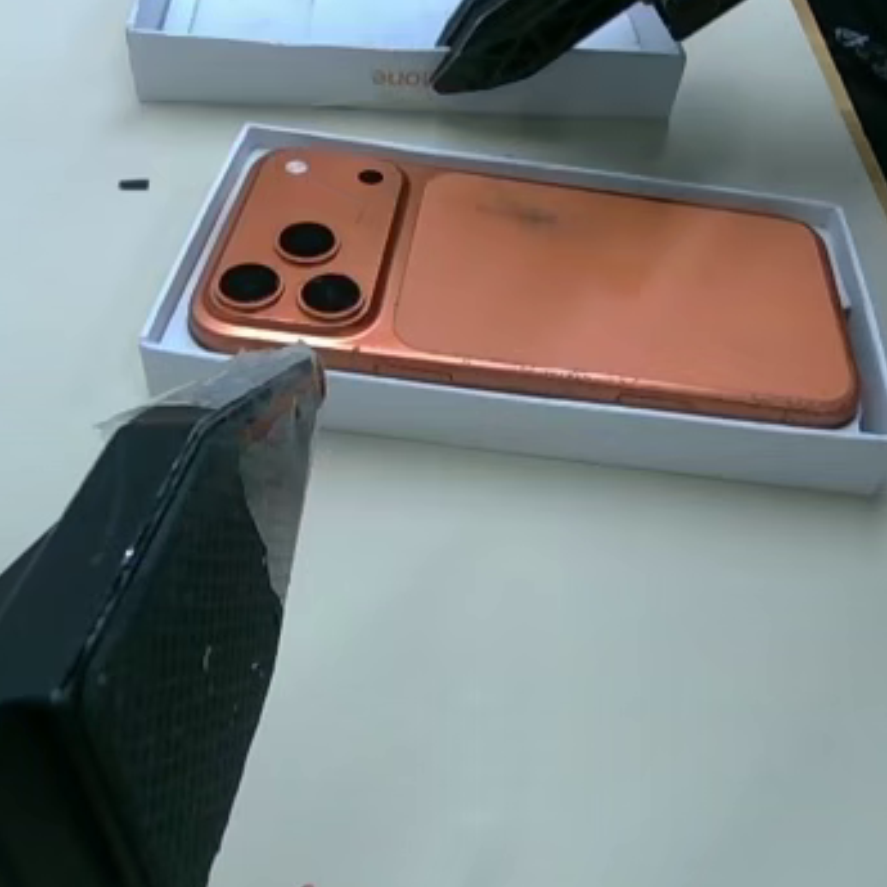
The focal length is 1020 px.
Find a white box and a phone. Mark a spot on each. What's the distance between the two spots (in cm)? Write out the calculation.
White box: at (852, 458), depth: about 23.4 cm
Phone: at (407, 268), depth: about 25.7 cm
Gap in the image plane: about 11.5 cm
Depth gap = 25.7 - 23.4 = 2.3 cm
Total distance = sqrt(gap in the image plane^2 + depth gap^2) = sqrt(11.5^2 + 2.3^2) = 11.7 cm
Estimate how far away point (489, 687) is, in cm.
19.4
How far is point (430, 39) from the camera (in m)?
0.359
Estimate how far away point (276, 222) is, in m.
0.262
